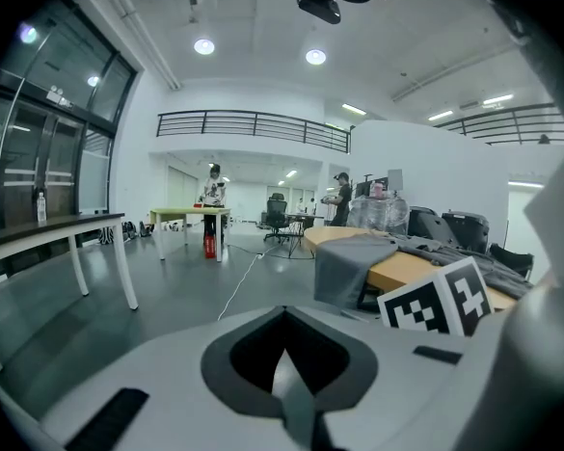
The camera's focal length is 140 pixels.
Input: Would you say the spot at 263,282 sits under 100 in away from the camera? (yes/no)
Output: Yes.
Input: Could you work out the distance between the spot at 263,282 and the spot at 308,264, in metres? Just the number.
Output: 0.880
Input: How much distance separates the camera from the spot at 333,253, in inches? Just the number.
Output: 12.5
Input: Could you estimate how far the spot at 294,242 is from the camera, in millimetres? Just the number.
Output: 3651
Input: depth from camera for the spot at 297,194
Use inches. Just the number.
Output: 313.3
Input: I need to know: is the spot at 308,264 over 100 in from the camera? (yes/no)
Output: No.
